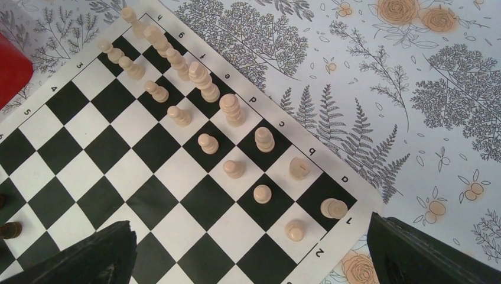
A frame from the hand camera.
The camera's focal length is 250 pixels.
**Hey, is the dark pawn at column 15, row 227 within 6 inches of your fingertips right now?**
No

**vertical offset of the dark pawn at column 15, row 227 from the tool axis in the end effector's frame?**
It's 10.3 centimeters down.

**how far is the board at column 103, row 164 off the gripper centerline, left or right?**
15.3 centimeters to the left, roughly.

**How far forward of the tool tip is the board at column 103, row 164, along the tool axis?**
About 14.2 centimeters along the axis.

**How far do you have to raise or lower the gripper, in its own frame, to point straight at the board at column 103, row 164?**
Move the gripper 5.4 centimeters down.

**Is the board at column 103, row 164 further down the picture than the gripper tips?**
No.

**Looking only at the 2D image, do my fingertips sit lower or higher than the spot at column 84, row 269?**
The fingertips are higher in the 2D image.

